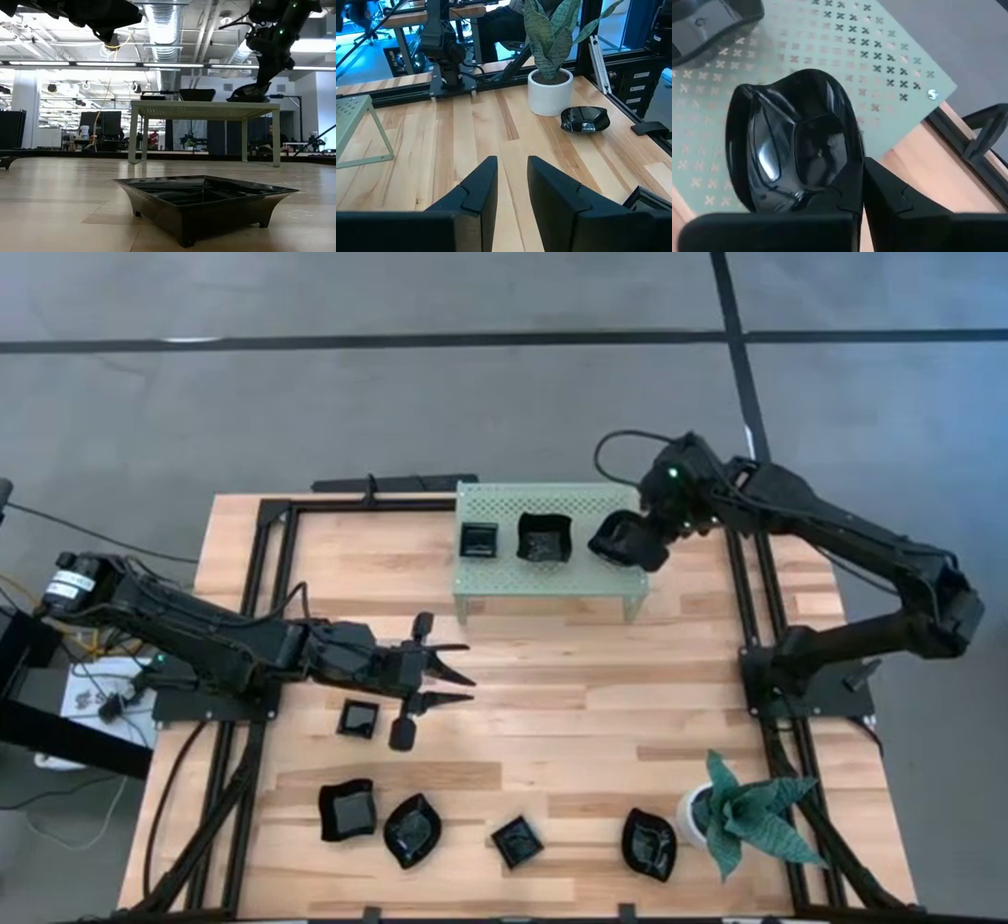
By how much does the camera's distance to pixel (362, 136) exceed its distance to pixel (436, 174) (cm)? 10.2 cm.
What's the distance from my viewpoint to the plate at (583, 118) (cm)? 43.6 cm.
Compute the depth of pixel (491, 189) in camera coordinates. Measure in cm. 7.5 cm.
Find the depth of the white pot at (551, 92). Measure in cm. 46.5 cm.
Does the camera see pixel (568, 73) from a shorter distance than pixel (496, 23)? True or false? True.
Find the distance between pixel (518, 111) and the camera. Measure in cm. 52.6 cm.
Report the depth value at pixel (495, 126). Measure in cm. 48.8 cm.
